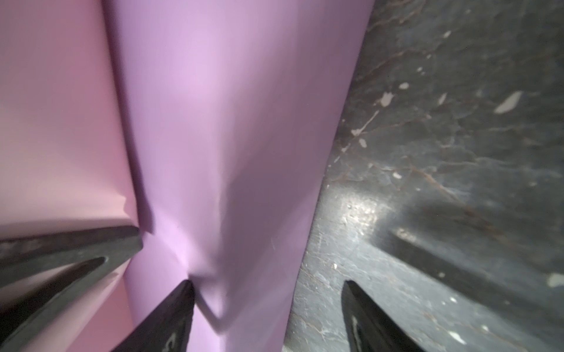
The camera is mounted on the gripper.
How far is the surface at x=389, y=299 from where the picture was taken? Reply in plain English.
Maybe 11.2 centimetres.
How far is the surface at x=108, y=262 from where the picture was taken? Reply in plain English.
Maybe 9.6 centimetres.
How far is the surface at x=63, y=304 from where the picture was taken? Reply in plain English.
Maybe 8.8 centimetres.
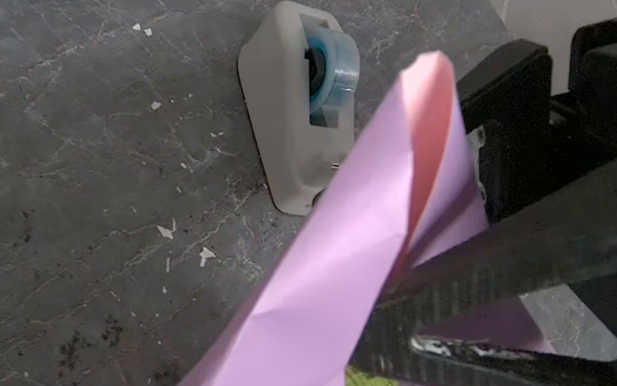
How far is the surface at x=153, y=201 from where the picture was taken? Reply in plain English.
Maybe 24.2 centimetres.
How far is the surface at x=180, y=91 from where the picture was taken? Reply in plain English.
Maybe 28.7 centimetres.
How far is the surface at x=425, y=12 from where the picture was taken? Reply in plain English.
Maybe 51.8 centimetres.
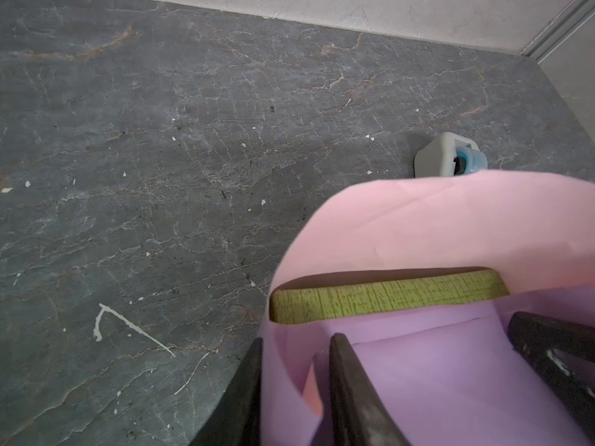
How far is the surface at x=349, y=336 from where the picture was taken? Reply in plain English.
Maybe 10.6 centimetres.
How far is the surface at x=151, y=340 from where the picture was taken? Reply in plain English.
Maybe 19.7 centimetres.
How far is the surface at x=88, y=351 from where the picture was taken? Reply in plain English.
Maybe 18.6 centimetres.
